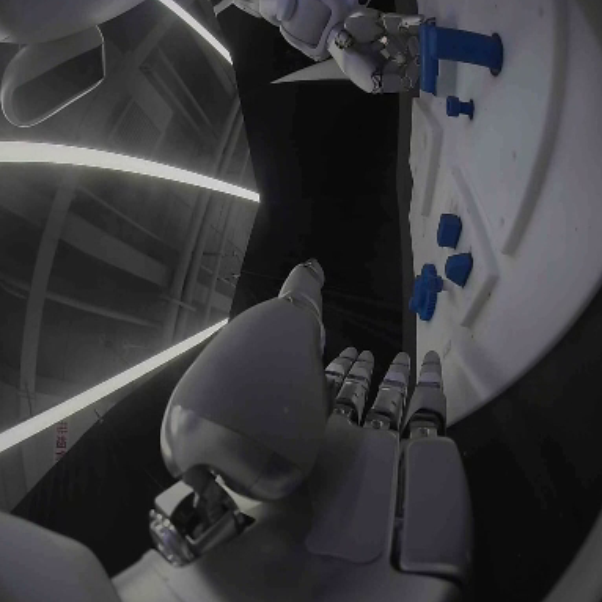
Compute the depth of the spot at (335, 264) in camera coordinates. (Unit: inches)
Roughly 51.9 inches.
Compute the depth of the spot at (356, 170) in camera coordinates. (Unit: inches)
Roughly 51.0 inches.
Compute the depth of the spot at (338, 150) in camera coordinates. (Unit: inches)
Roughly 48.6 inches.
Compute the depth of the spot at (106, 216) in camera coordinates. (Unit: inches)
Roughly 56.7 inches.
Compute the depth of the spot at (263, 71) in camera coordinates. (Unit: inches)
Roughly 39.4 inches.
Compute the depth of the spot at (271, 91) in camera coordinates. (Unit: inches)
Roughly 43.0 inches.
